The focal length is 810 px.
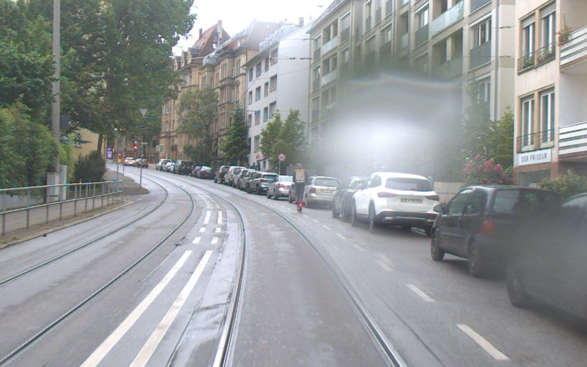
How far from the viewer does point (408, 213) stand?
69.2 feet

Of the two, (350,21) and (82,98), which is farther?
(350,21)

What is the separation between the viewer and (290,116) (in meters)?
70.9

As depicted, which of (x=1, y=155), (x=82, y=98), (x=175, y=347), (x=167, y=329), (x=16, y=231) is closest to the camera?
(x=175, y=347)

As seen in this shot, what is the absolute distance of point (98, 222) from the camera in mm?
22508

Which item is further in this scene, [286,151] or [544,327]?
[286,151]

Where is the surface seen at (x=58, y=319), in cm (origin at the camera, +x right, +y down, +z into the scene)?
(-242, 133, 837)

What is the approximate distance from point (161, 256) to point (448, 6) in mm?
34308

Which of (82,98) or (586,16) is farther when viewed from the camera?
(82,98)

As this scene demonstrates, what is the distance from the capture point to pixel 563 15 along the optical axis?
25813 millimetres

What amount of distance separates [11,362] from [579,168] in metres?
22.4

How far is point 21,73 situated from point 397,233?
14.3 meters

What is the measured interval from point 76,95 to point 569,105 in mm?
33877

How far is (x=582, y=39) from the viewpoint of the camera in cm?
2435

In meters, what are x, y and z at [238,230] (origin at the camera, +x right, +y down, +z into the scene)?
(-1.35, 1.10, 19.91)

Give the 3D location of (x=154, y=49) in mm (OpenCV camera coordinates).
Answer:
(-10832, -9945, 62662)

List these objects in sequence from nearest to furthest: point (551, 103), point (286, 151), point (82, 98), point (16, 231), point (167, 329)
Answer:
point (167, 329), point (16, 231), point (551, 103), point (82, 98), point (286, 151)

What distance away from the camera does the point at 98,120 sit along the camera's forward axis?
55198 mm

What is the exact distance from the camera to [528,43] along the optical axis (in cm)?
2955

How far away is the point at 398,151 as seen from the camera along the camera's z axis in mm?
42232

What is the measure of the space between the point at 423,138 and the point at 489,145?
631cm

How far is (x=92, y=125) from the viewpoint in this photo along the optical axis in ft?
175

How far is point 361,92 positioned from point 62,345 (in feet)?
188
